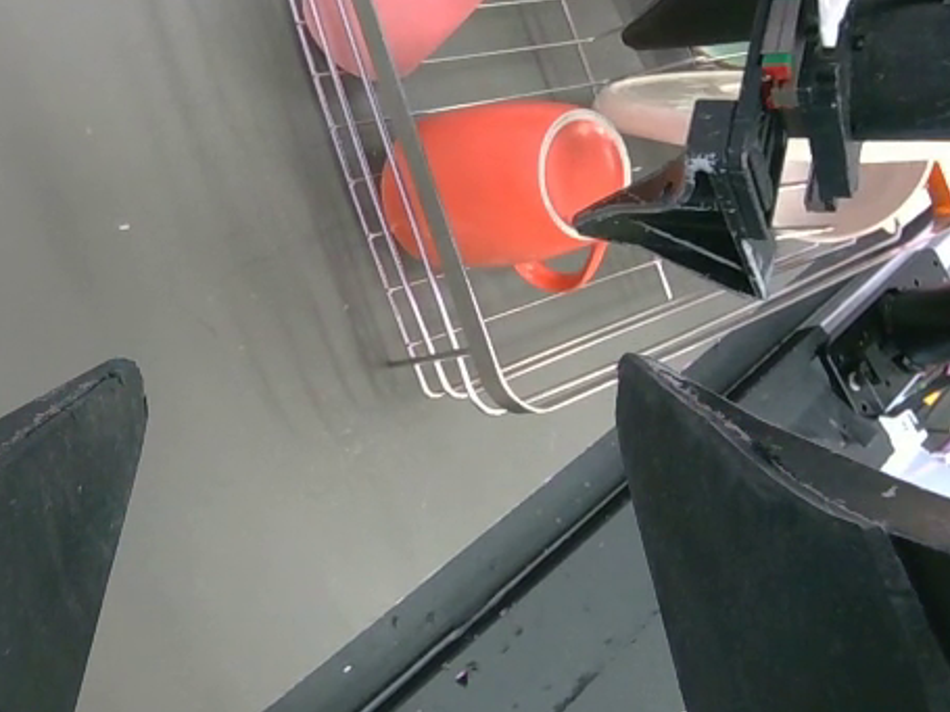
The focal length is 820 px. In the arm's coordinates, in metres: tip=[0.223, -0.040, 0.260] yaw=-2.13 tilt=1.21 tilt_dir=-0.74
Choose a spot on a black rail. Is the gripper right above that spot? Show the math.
Black rail: at (571, 604)
Spot straight below the gripper: (139, 464)
Error right in the picture ≈ 0.241 m
Error up in the picture ≈ -0.069 m
Picture right, in the arm's axes = (cos(yaw), sin(yaw)) = (cos(-2.13), sin(-2.13)) = (-0.531, -0.848)
Picture up, in the arm's axes = (-sin(yaw), cos(yaw)) = (0.848, -0.531)
Move = error right × picture right + error up × picture up = 0.241 × (-0.531, -0.848) + (-0.069) × (0.848, -0.531) = (-0.186, -0.168) m
New position = tip + move = (0.223, -0.040) + (-0.186, -0.168) = (0.037, -0.208) m
Length of the move = √((-0.186)² + (-0.168)²) = 0.251 m
Lined up (within 0.02 m)? 0.251 ≥ 0.02, so no
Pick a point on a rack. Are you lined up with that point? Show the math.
Rack: at (429, 330)
Spot straight below the gripper: (139, 464)
Error right in the picture ≈ 0.150 m
Error up in the picture ≈ 0.077 m
Picture right, in the arm's axes = (cos(yaw), sin(yaw)) = (cos(-2.13), sin(-2.13)) = (-0.531, -0.848)
Picture up, in the arm's axes = (-sin(yaw), cos(yaw)) = (0.848, -0.531)
Move = error right × picture right + error up × picture up = 0.150 × (-0.531, -0.848) + 0.077 × (0.848, -0.531) = (-0.014, -0.168) m
New position = tip + move = (0.223, -0.040) + (-0.014, -0.168) = (0.209, -0.208) m
Length of the move = √((-0.014)² + (-0.168)²) = 0.169 m
Lined up (within 0.02 m)? 0.169 ≥ 0.02, so no
